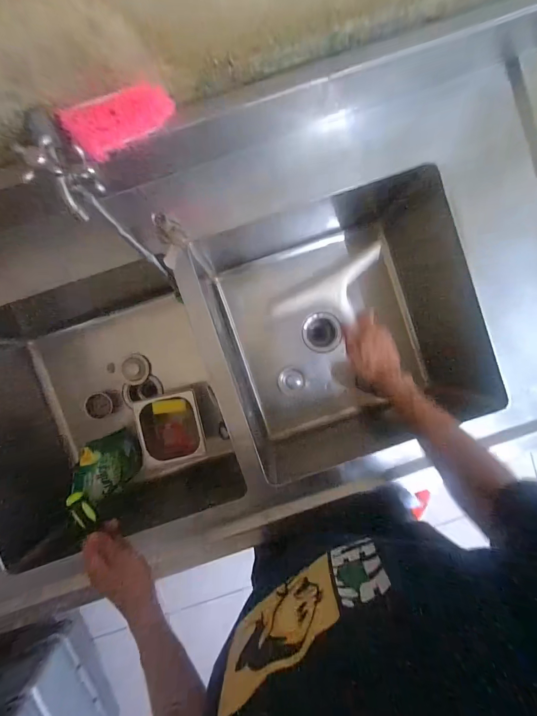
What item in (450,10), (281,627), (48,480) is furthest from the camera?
(48,480)

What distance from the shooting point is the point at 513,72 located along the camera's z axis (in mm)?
589

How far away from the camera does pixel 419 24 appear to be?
511 mm

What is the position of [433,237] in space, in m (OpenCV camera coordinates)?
(0.353, -0.258, 0.701)

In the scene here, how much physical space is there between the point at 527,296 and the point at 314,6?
2.122ft

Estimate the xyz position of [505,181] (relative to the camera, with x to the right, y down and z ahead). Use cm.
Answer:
(44.0, -32.7, 60.9)

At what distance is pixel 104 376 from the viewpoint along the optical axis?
3.420 ft

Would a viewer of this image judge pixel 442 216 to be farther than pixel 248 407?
No

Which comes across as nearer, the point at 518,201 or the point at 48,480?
the point at 518,201

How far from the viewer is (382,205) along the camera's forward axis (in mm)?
837

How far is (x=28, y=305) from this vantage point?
0.857 meters

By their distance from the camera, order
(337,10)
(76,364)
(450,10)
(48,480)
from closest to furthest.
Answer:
(450,10) < (337,10) < (48,480) < (76,364)

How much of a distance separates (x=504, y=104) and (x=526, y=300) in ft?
1.179

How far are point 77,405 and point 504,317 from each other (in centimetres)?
110.9

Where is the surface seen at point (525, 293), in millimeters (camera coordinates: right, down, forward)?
(494, -125, 633)

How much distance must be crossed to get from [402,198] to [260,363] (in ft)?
2.507

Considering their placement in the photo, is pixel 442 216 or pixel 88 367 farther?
pixel 88 367

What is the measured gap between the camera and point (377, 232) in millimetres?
903

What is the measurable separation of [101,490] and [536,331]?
100.9 centimetres

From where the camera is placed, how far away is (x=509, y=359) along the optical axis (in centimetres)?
64.2

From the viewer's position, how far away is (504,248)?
615mm

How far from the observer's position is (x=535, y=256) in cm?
61.8

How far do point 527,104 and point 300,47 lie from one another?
428 millimetres
